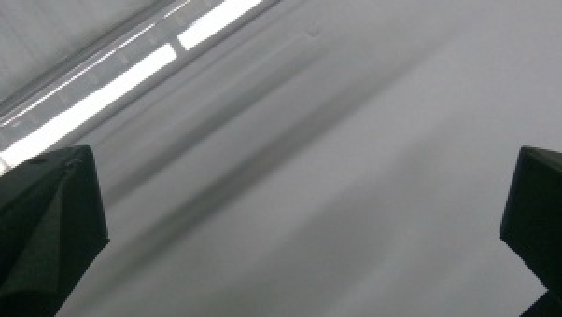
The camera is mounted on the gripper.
Next, the distance between the spot at pixel (144,299) and the spot at pixel (495,176). Answer in inches.
=> 4.6 in.
Give me the depth of the spot at pixel (161,185). Answer in inches.
=> 4.8 in.
Depth to the spot at pixel (144,299), please. Answer in inches.
=> 4.6 in.
